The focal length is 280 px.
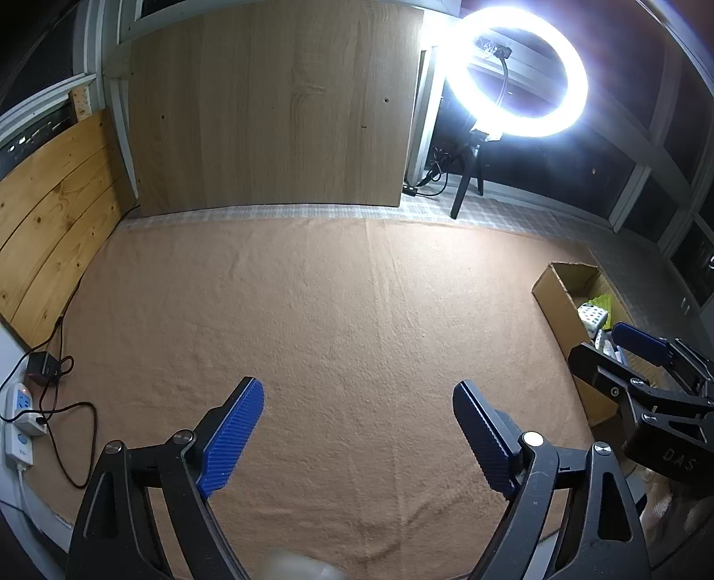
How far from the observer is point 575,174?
0.58 metres

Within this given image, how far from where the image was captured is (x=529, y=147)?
53.9cm

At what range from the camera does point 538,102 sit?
1.006ft

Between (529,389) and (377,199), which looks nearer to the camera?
(529,389)

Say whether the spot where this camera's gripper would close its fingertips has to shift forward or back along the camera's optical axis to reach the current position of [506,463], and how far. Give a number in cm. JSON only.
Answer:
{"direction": "back", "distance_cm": 6.9}

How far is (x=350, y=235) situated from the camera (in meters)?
0.43

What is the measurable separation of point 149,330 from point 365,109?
0.47 metres

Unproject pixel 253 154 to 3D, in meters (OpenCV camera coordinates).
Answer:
(-0.184, -0.265, 0.406)

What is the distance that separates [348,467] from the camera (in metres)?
0.22

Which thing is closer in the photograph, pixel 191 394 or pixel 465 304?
pixel 191 394

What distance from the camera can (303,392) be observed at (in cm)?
26.4

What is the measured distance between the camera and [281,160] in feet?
1.39

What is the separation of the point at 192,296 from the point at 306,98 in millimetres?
359

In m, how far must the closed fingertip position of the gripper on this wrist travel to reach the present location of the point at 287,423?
0.15

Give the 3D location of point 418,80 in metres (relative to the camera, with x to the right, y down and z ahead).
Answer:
(0.119, -0.444, 0.398)

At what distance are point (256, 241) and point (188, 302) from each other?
14.4cm

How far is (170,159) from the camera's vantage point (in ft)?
1.23

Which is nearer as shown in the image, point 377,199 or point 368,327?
point 368,327

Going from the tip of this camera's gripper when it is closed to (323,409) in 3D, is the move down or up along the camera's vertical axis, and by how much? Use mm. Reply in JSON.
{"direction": "down", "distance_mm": 67}

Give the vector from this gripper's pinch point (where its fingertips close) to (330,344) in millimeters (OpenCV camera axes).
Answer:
(-31, 9, 172)

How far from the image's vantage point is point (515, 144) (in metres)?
0.54

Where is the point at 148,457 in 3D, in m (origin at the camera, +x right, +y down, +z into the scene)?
(-0.064, 0.047, 0.055)

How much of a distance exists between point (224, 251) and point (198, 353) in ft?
0.58

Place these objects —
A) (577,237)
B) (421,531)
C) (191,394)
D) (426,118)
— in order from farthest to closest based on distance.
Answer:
1. (577,237)
2. (426,118)
3. (191,394)
4. (421,531)

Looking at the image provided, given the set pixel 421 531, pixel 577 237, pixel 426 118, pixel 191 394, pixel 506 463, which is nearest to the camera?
pixel 506 463

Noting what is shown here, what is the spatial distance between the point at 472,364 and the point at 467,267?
0.578 feet

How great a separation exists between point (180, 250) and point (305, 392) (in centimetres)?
32.1
